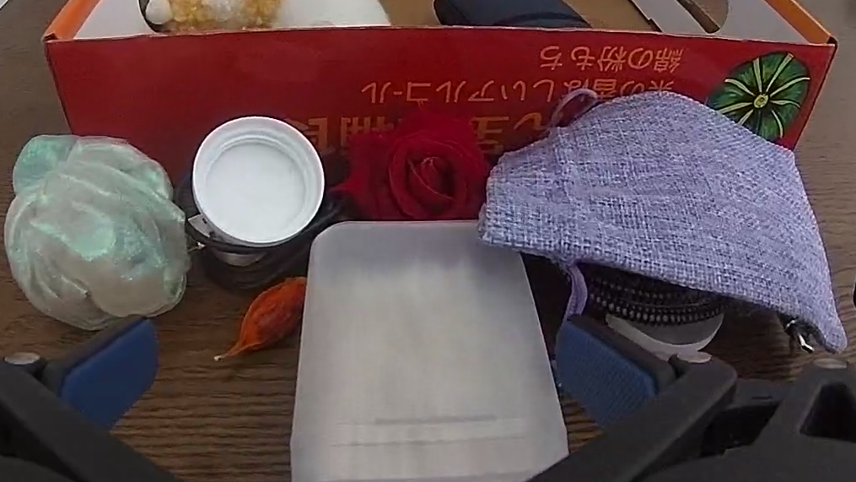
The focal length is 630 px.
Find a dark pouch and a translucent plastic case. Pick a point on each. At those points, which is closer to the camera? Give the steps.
Dark pouch: pixel (508, 2), depth ~ 32.1 cm
Translucent plastic case: pixel (419, 360), depth ~ 14.7 cm
Comparison: 14.7 < 32.1
Answer: translucent plastic case
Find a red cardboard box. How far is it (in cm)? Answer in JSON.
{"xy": [432, 99], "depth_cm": 22.9}
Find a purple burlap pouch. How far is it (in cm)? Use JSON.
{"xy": [659, 200], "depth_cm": 17.3}
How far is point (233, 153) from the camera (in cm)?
19.8
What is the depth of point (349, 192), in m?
0.219
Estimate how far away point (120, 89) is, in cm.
22.1
